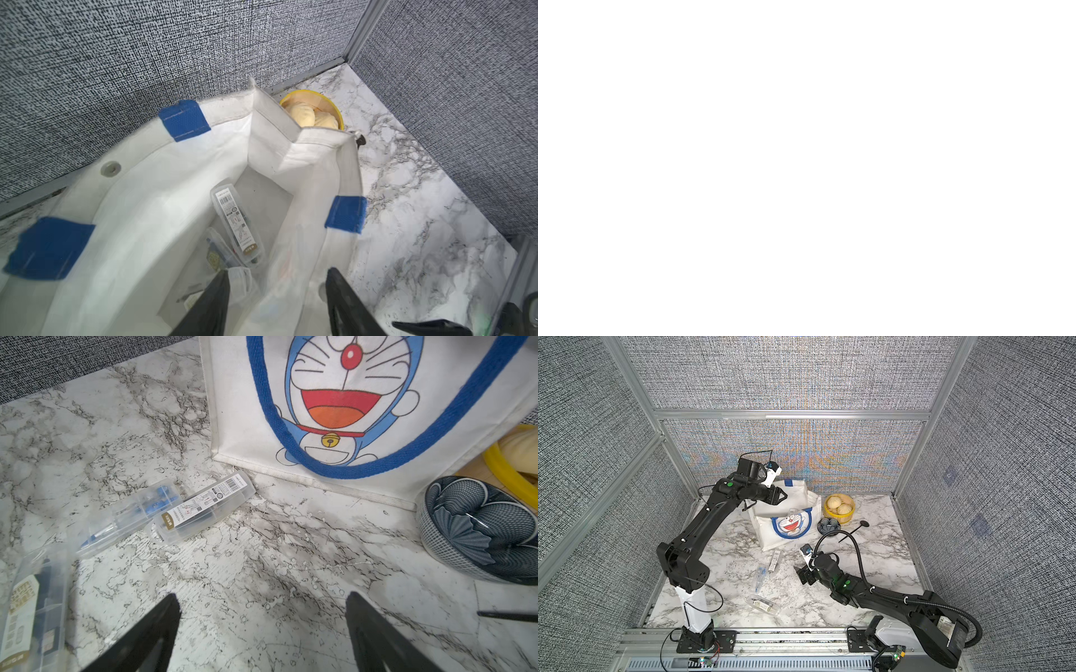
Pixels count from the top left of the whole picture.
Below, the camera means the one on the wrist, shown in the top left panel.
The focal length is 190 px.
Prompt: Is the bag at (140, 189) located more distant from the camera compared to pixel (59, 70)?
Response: nope

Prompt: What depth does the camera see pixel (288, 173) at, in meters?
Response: 0.307

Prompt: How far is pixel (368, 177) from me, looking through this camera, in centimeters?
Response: 47.8

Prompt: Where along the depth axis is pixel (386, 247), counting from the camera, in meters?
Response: 0.421

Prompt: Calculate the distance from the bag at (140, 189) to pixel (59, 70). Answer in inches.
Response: 8.1

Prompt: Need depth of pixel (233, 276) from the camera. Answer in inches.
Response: 11.0

